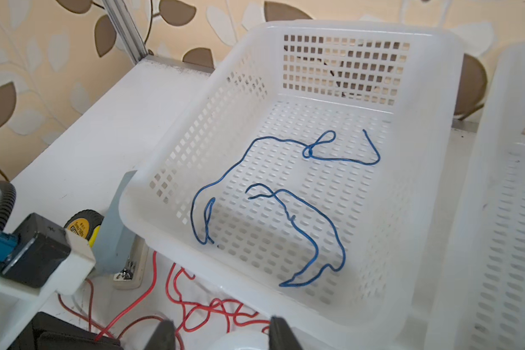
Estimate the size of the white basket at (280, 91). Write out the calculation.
Actual span: about 26.2 cm
Opposite edges: (164, 137), (434, 199)
Apparent span = sqrt((434 - 164)^2 + (199 - 137)^2) = 277 px
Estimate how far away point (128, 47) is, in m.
0.711
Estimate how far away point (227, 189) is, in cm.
39.5
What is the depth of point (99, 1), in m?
0.636
